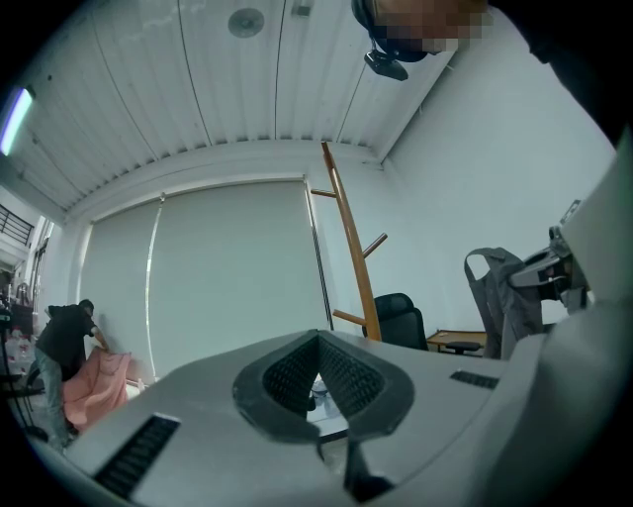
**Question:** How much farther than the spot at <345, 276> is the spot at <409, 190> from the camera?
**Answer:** The gap is 35 cm.

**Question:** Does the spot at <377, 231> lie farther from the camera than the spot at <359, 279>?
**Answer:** yep

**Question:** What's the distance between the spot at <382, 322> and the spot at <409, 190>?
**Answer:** Around 158 cm, point to point.

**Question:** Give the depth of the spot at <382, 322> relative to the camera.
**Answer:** It's 108 cm away.

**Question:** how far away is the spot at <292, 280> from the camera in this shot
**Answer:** The depth is 144 cm.

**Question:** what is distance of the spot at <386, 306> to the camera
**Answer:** 112 cm, roughly.

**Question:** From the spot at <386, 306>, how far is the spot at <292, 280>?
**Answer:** Somewhere around 88 cm.

